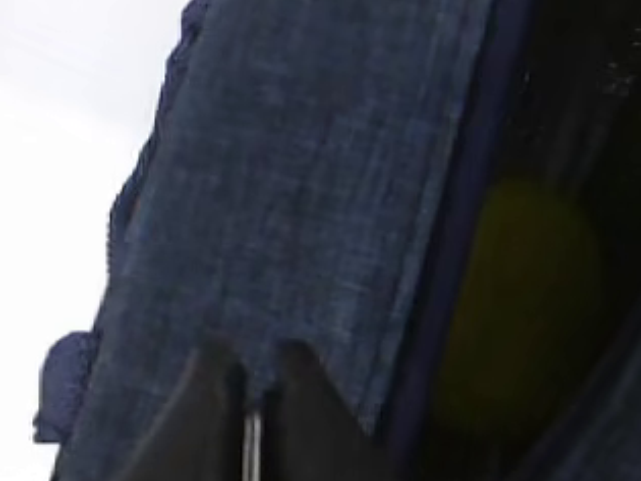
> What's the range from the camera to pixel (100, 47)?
519 millimeters
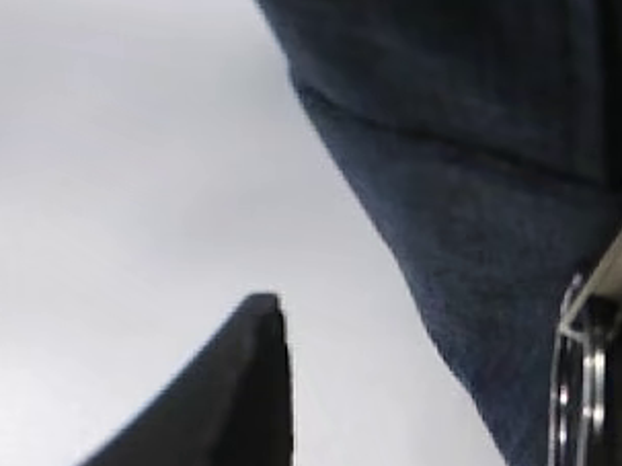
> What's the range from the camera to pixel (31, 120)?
242 millimeters
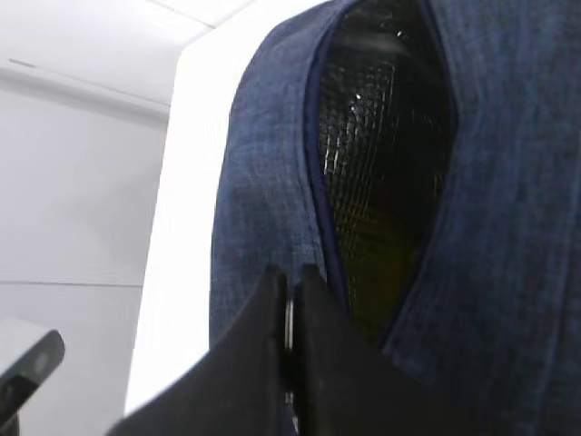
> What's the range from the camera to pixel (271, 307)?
93 millimeters
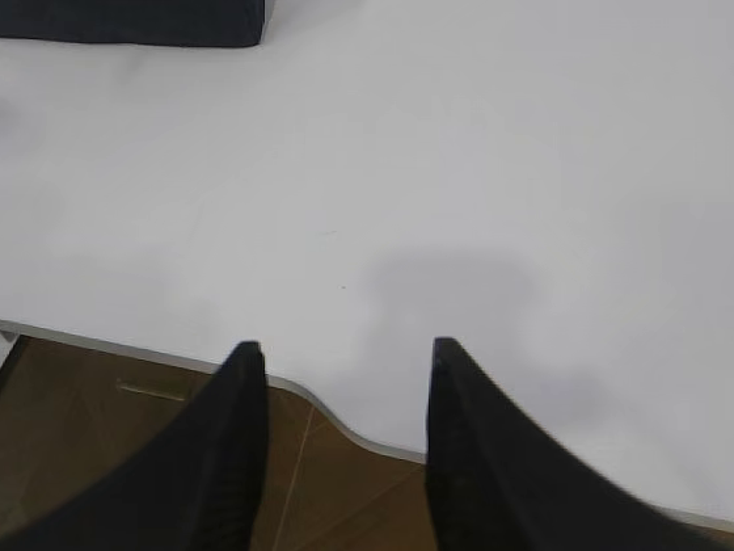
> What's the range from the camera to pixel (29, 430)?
1221 millimeters
